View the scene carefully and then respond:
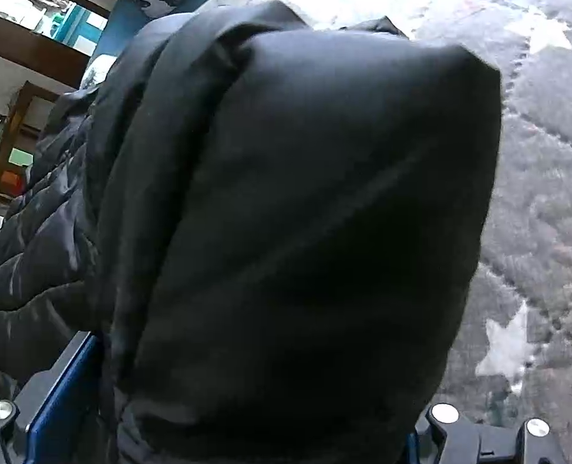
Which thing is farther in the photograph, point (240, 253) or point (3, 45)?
point (3, 45)

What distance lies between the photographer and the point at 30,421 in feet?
0.19

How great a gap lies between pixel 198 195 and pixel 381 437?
0.225ft

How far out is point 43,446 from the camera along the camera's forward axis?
0.191 ft

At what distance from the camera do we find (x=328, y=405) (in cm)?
7.0

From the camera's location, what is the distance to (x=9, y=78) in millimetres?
2128

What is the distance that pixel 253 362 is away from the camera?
69 mm

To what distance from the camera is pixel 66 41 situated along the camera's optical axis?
7.610ft

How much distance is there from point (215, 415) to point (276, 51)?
7.9 cm

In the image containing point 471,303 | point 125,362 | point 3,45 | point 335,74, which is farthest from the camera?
point 3,45

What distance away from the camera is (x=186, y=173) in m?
0.07

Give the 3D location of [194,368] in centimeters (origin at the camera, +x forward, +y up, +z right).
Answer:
(7.4, -3.0, -2.0)

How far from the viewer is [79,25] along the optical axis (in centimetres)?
244.2

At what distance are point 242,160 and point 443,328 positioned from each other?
54 mm

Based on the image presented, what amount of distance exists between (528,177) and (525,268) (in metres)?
0.04

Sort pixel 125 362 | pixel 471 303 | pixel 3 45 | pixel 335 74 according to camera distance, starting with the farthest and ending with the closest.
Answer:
pixel 3 45 → pixel 471 303 → pixel 125 362 → pixel 335 74

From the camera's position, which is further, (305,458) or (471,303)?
(471,303)

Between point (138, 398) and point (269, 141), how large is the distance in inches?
2.88

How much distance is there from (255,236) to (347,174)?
0.068ft

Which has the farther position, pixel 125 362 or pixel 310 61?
pixel 125 362

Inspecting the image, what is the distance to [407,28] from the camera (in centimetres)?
16.9

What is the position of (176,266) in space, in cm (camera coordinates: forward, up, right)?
(7.5, -0.7, -2.4)

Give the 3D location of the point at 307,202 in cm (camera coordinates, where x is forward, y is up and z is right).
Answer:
(6.4, 0.5, 0.4)
